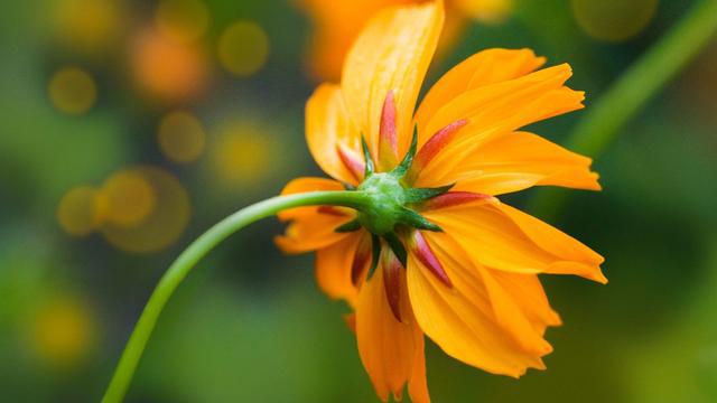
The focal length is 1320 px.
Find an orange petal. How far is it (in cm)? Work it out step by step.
Pixel: (517, 241)
Edges: (422, 212), (606, 279)
Size in pixels = √((606 - 422)² + (279 - 212)²) = 196 px
Actual size ≈ 2.1 cm
Depth = focal length · actual size / size in pixels = 1320 · 2.1 / 196 = 14.1 cm
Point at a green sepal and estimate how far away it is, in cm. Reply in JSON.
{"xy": [407, 157], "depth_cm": 15.2}
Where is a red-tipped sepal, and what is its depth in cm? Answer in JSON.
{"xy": [388, 134], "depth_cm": 15.3}
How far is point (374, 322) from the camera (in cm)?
15.4
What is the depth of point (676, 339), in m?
0.21
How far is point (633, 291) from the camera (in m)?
0.22
